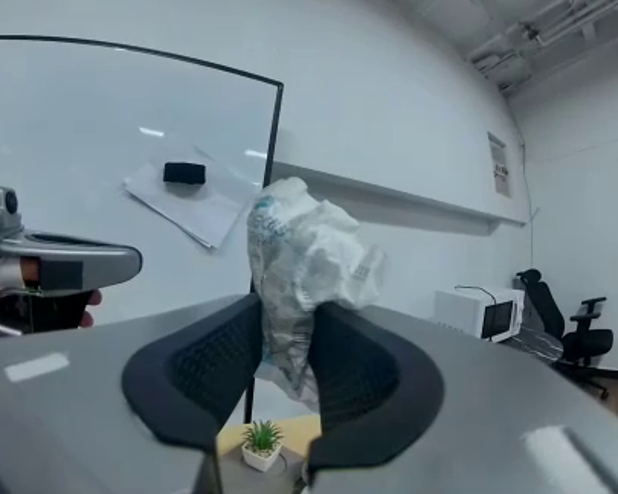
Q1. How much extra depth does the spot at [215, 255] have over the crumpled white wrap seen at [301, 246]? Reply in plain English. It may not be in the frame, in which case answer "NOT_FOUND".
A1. 52 centimeters behind.

